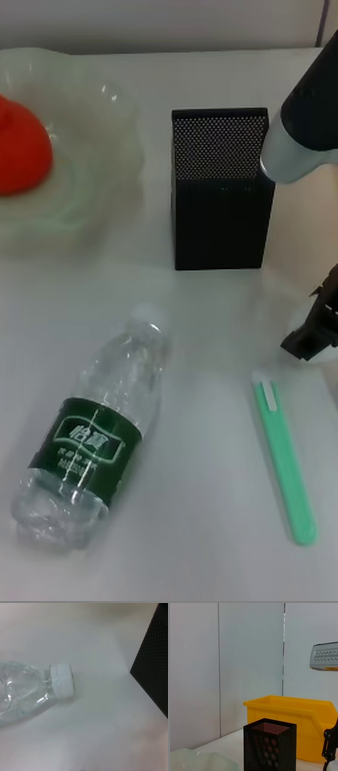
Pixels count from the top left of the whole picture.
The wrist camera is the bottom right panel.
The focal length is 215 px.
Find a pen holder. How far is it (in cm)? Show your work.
Position in the image: (269, 747)
Endpoints: (243, 744), (296, 744)
Size in pixels = 296 − 243 = 53 px
True size ≈ 9.6 cm
Depth = focal length × true size / size in pixels = 215 × 9.6 / 53 = 38.9 cm
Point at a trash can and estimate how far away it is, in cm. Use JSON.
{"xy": [297, 718], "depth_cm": 48.0}
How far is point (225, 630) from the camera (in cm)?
61.3
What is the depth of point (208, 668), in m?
0.572
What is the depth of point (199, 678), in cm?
55.0
